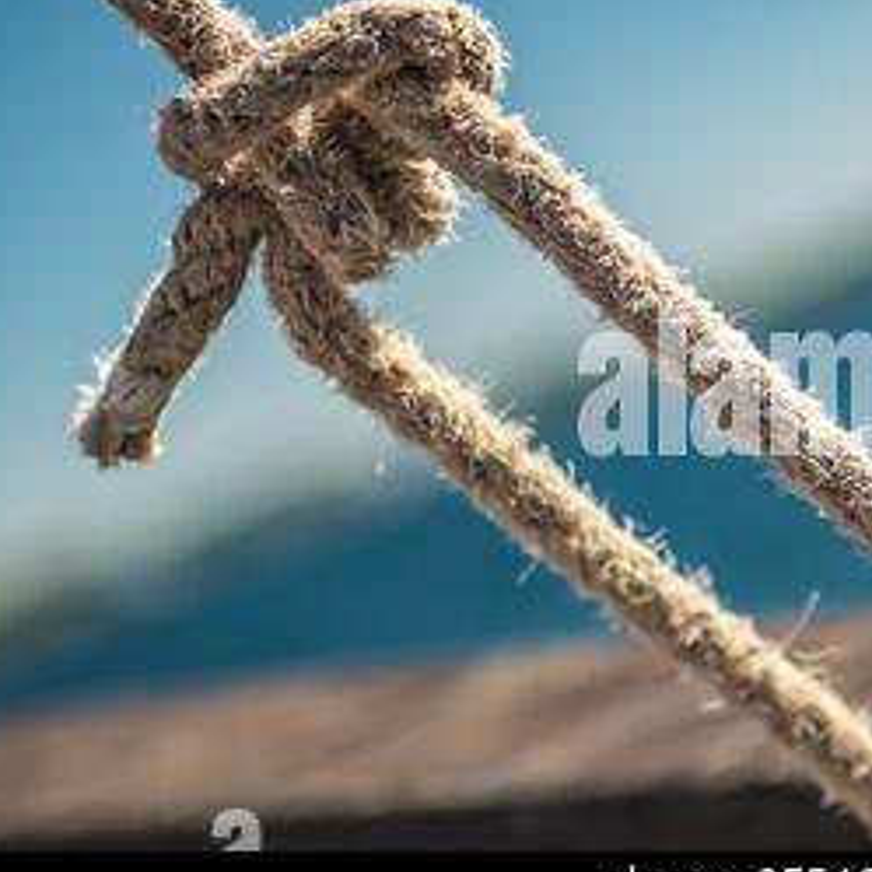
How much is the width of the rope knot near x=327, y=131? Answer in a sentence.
To grasp the rope knot near x=327, y=131, the gripper must open about 0.045 metres.
